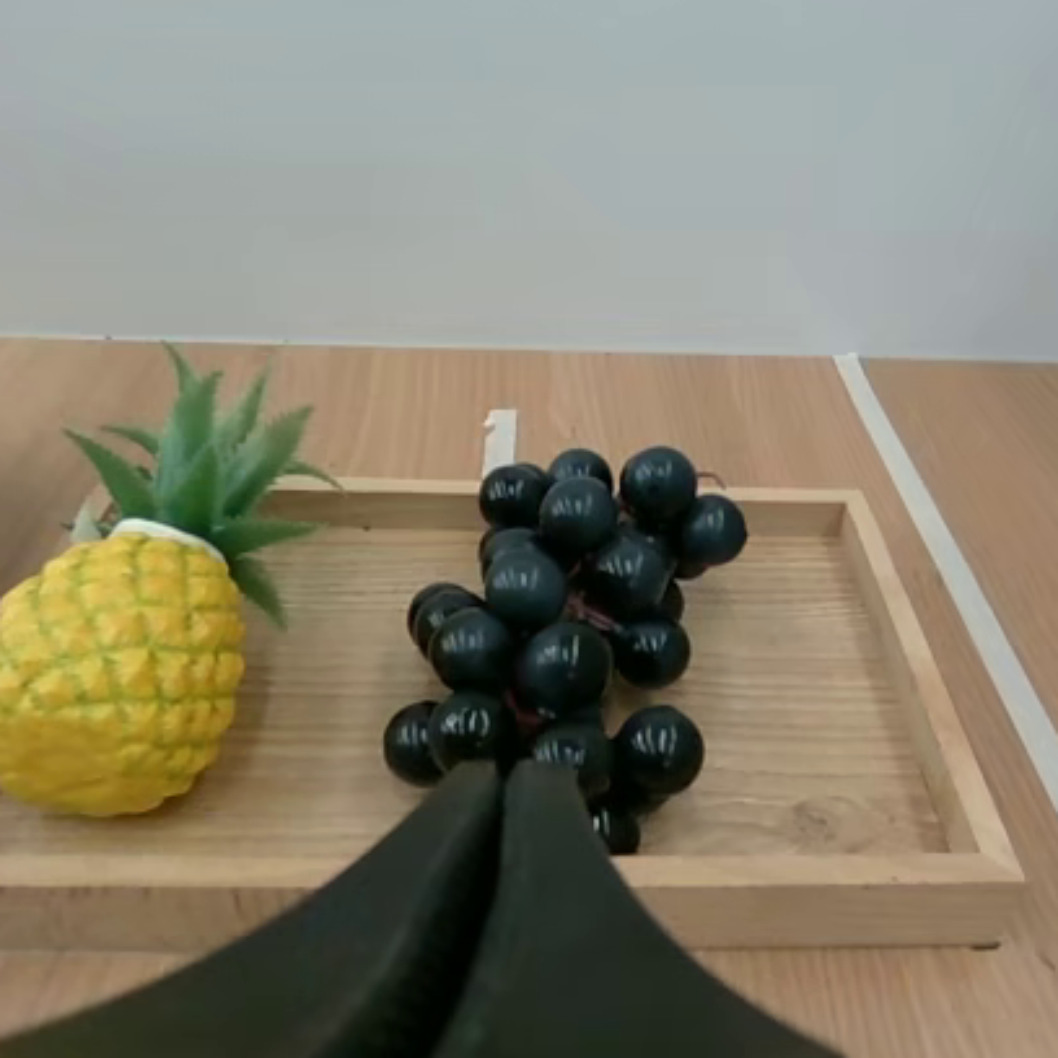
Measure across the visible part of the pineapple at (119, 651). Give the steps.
True span ≈ 11.6 cm
Endpoints: (51, 807), (224, 415)
Span in pixels = √((224 − 51)² + (807 − 415)²) = 428 px
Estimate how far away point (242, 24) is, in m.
0.392
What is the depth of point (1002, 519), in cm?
38.7
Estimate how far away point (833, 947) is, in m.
0.235
